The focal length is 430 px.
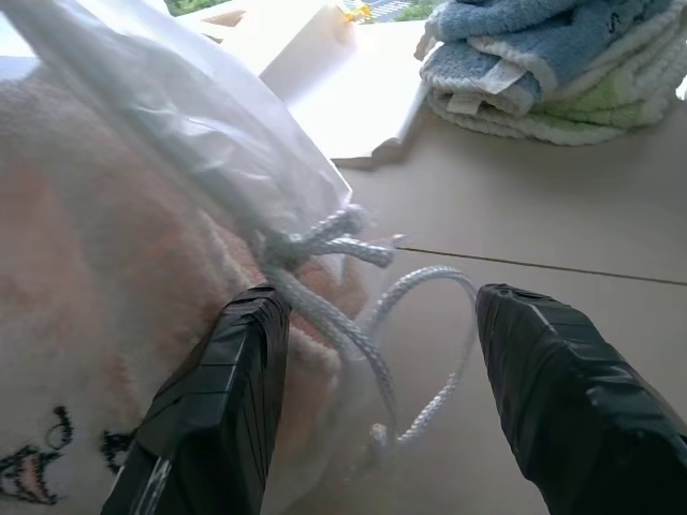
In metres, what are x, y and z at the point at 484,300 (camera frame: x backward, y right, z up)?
(-0.098, 0.035, -0.010)

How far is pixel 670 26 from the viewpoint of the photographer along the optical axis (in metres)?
0.251

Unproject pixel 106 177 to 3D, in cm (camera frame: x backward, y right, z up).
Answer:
(-8.4, -4.5, 1.6)

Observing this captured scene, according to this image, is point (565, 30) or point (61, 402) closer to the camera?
point (61, 402)

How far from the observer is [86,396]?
0.290ft

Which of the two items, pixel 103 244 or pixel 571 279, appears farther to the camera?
pixel 571 279

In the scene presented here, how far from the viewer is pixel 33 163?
8.3 cm

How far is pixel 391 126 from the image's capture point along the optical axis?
0.972 feet

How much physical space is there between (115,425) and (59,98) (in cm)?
6.8

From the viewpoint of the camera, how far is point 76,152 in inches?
3.30

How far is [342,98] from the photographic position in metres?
0.353

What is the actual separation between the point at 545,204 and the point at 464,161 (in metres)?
0.062

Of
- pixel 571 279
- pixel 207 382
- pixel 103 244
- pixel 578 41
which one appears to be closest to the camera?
pixel 207 382

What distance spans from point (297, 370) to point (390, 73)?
332 mm

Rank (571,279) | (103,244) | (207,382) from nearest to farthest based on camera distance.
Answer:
(207,382) < (103,244) < (571,279)

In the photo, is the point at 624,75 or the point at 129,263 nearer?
the point at 129,263

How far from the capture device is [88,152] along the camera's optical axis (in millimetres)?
84

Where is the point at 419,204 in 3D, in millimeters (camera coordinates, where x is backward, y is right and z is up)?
(-245, 49, 30)

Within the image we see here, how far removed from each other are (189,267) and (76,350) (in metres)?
0.029

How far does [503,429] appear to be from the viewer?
0.083m

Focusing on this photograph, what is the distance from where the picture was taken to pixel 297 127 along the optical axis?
0.141m
